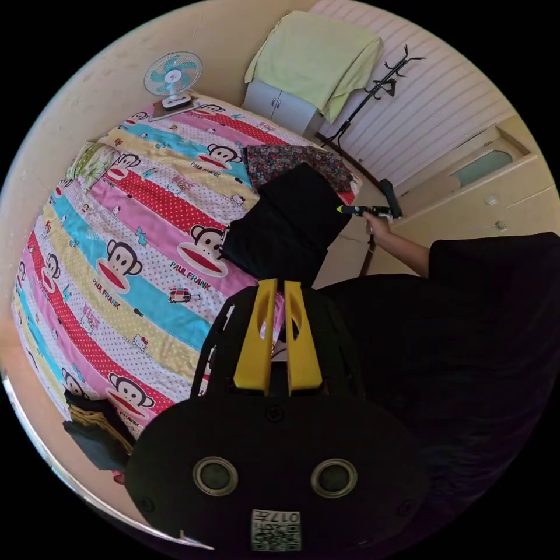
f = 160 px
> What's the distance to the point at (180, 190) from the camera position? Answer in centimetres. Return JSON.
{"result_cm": 54.9}
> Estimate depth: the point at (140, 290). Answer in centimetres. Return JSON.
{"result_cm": 46.6}
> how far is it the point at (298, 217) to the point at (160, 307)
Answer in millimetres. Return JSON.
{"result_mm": 616}
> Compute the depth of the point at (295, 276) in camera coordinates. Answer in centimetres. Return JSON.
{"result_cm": 62.6}
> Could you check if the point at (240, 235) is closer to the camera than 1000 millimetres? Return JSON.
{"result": true}
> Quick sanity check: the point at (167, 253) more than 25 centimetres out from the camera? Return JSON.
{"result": true}
